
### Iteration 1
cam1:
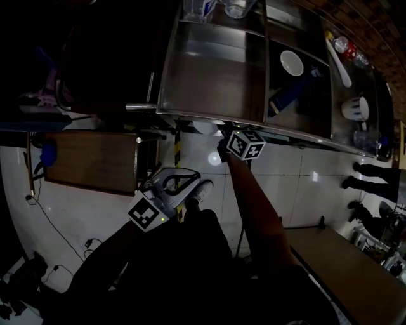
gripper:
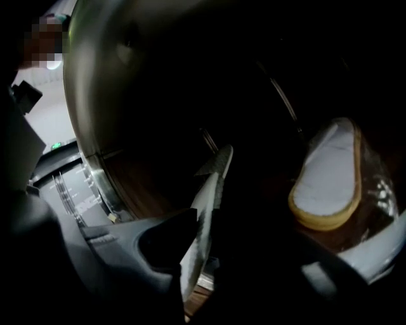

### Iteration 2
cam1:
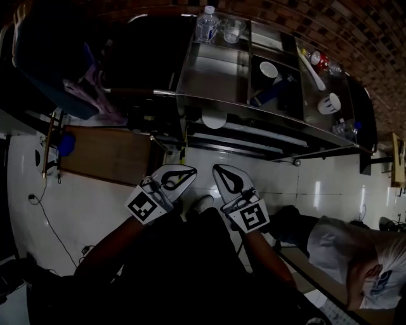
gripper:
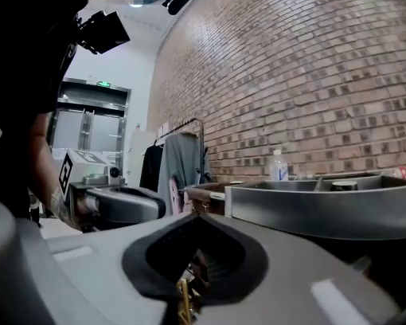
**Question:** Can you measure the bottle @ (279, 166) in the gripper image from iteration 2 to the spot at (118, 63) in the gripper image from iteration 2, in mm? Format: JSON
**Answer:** {"value_mm": 4440}

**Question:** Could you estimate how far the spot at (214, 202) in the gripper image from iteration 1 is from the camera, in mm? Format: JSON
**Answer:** {"value_mm": 106}

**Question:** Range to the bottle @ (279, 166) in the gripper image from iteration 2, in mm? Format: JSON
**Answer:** {"value_mm": 440}

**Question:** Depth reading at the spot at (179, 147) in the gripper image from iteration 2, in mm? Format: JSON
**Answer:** {"value_mm": 790}

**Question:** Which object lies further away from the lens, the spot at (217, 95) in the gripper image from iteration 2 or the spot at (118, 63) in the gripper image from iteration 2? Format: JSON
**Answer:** {"value": "spot at (118, 63) in the gripper image from iteration 2"}

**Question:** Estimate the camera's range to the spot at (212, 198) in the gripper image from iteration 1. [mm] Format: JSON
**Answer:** {"value_mm": 108}

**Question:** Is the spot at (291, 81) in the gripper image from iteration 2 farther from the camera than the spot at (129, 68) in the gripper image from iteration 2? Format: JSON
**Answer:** {"value": false}

